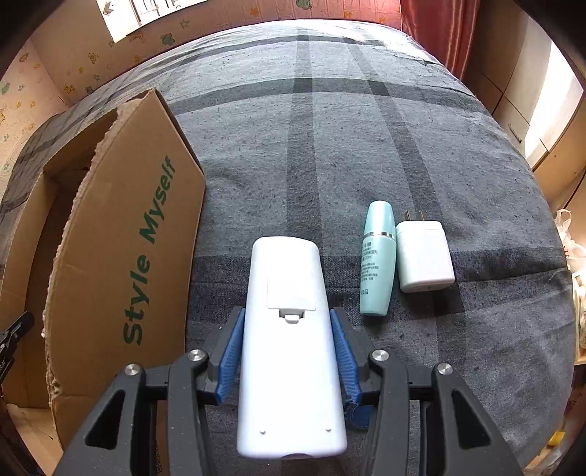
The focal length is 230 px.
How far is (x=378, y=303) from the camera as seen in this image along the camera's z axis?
13.9 centimetres

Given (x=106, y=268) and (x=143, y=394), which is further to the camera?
(x=106, y=268)

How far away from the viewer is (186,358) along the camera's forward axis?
0.249ft

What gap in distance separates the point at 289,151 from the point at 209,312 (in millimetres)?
169

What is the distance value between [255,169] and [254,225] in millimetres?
62

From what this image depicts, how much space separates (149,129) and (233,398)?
197 mm

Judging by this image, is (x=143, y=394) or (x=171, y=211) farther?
(x=171, y=211)

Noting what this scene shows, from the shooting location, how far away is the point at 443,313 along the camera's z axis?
140 millimetres

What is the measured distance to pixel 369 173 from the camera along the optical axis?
0.19 metres

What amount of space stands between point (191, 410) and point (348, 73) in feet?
1.44

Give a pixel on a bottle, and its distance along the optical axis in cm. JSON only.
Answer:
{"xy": [377, 264], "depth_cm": 14.4}

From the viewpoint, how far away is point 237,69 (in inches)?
12.75

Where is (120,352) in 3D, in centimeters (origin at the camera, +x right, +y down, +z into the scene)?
(-8.7, 5.0, 8.4)

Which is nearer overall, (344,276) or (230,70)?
(344,276)

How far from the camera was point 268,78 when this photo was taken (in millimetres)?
288

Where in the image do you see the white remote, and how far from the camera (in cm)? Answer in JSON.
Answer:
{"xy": [289, 329], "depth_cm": 10.4}

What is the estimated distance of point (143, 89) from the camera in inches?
14.76

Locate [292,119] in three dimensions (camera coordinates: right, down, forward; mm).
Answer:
(4, -161, 235)

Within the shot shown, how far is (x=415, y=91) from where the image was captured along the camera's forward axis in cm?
24.9
